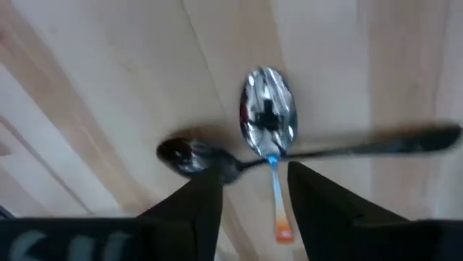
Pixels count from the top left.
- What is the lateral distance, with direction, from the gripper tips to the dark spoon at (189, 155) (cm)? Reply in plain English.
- With respect to the gripper tips, the lateral displacement of the dark spoon at (189, 155) is 4.2 cm left.
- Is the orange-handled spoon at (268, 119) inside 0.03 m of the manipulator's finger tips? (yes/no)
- No.
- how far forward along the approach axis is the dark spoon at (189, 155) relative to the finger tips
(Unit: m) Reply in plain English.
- Along where the gripper points, the separation between its tips and the dark spoon at (189, 155) is 0.052 m.
